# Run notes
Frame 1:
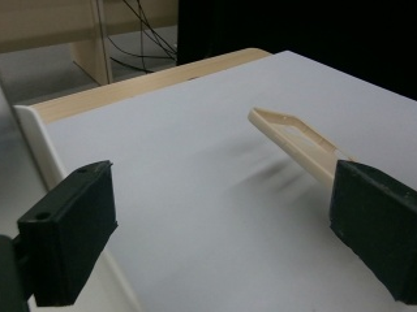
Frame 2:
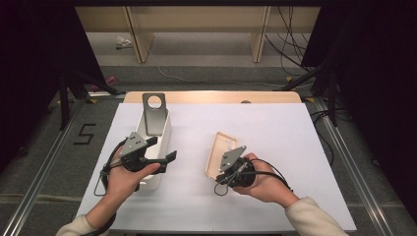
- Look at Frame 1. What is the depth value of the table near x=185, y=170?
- around 321 millimeters
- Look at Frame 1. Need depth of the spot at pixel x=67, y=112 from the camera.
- around 426 millimeters
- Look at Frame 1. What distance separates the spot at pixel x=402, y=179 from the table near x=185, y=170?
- around 258 millimeters
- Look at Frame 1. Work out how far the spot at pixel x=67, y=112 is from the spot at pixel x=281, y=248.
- around 363 millimeters
